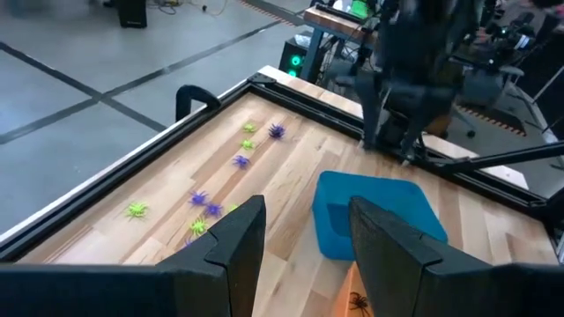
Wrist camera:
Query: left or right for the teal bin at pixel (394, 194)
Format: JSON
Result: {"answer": "right"}
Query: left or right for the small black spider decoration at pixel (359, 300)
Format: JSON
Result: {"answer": "right"}
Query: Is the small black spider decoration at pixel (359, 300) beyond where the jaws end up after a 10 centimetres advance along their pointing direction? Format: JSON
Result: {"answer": true}
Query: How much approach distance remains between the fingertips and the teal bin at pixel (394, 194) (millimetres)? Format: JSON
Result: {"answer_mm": 356}
